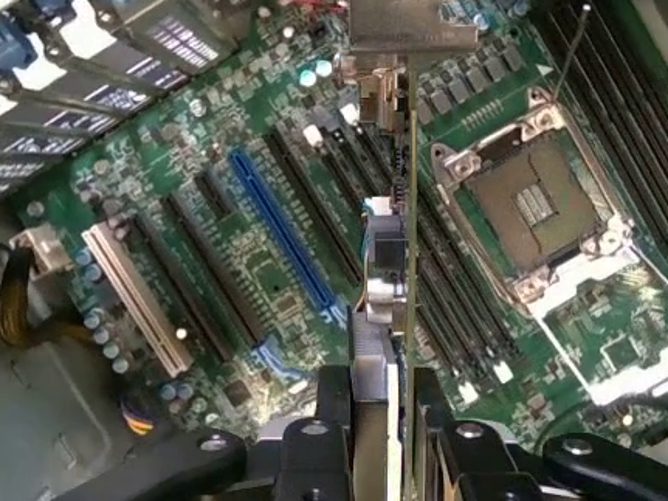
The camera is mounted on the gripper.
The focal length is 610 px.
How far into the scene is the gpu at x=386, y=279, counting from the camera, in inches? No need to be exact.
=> 6 inches
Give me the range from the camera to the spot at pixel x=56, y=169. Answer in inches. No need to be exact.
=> 12 inches
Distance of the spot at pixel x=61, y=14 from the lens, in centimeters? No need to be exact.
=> 19 centimeters
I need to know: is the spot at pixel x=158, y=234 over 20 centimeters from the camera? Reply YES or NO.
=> YES
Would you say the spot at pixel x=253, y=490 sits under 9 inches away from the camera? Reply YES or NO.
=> YES
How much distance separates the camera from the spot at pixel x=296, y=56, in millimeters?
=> 300 millimeters
